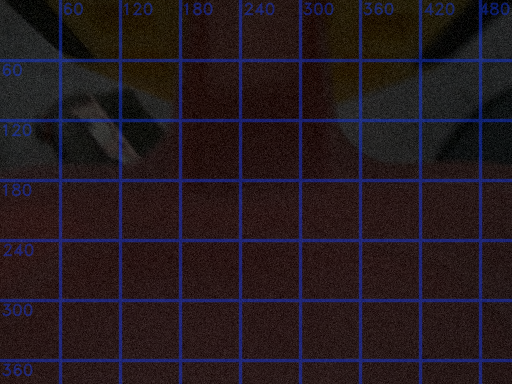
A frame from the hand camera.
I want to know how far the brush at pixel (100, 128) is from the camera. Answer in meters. 0.318 meters
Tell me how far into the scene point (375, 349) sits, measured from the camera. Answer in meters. 0.073 meters
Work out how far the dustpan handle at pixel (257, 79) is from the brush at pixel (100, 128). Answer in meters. 0.311 meters
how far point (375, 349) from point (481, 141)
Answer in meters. 0.263 meters
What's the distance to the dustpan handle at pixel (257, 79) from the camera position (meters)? 0.055 meters
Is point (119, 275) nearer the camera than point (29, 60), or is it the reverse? Point (119, 275)
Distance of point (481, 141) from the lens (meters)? 0.264 meters
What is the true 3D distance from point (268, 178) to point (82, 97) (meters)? 0.337 meters
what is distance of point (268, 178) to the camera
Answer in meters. 0.053 meters
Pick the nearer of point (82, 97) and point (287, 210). Point (287, 210)
